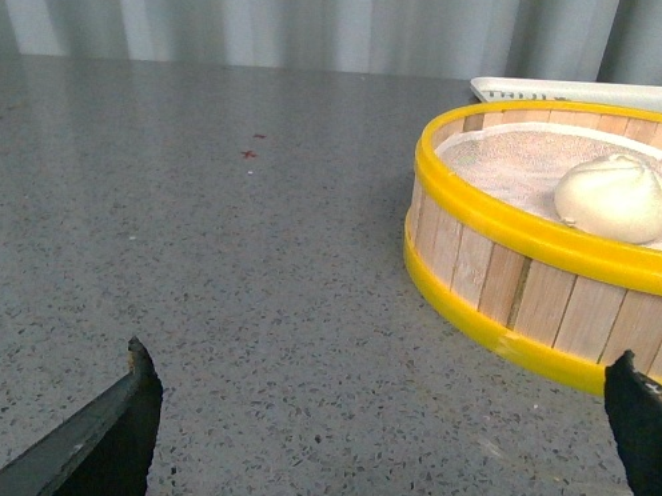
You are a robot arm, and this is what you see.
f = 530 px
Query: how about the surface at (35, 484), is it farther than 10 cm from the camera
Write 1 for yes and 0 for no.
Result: 0
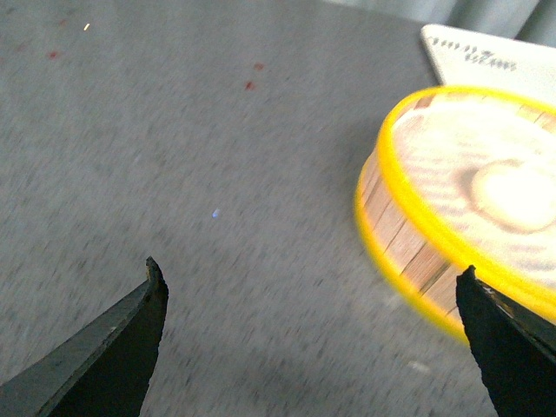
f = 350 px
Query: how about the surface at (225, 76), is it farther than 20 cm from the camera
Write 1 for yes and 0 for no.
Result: 1
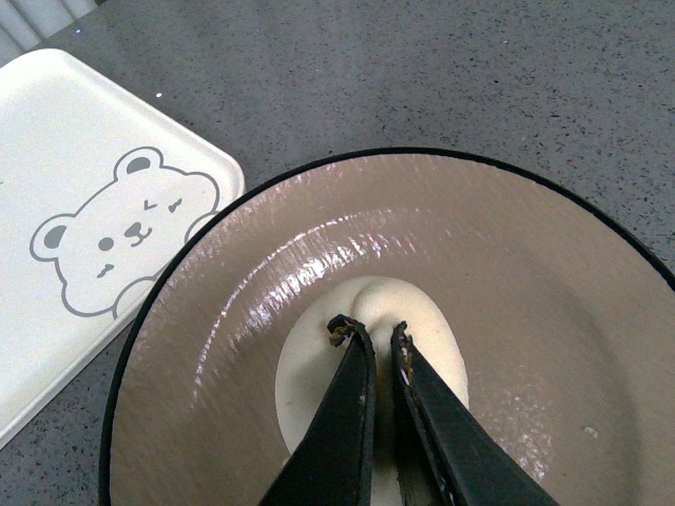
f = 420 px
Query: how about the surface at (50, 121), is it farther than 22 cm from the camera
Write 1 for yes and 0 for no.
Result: 1
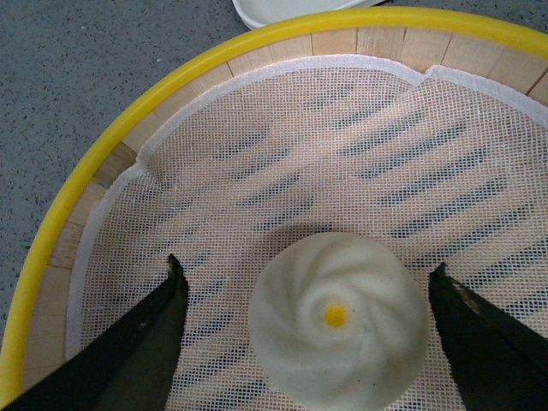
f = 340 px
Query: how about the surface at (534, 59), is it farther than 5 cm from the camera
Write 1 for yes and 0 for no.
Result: 1
